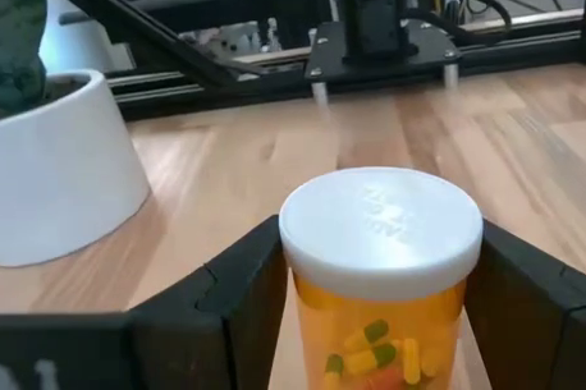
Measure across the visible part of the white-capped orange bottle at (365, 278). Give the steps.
Actual span ≈ 3.3 cm
Edges: (294, 278), (465, 278)
Apparent span = 465 − 294 = 171 px
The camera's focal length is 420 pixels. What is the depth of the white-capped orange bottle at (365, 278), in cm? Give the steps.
Distance from the camera = focal length × actual span / apparent span = 420 × 3.3 / 171 = 8.1 cm
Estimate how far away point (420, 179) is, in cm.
10.1
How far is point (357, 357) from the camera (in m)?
0.08
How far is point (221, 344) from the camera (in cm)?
6.3
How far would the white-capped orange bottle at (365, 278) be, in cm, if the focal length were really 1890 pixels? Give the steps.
Distance from the camera = focal length × actual span / apparent span = 1890 × 3.3 / 171 = 36.5 cm
